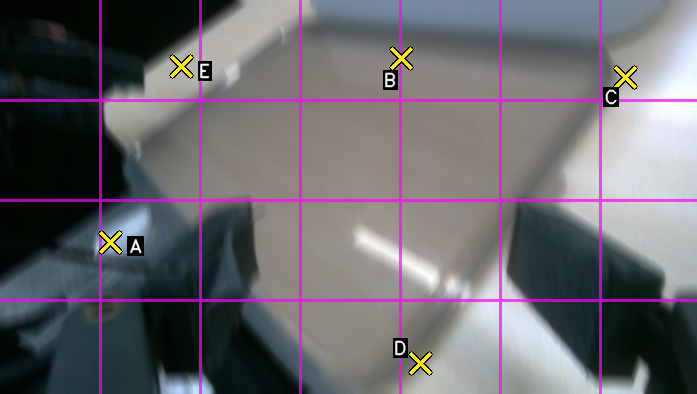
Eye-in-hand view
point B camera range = 28.0 cm
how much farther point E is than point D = 28.8 cm
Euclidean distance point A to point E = 96.3 cm
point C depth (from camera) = 19.5 cm
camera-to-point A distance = 114.6 cm
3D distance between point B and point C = 14.6 cm
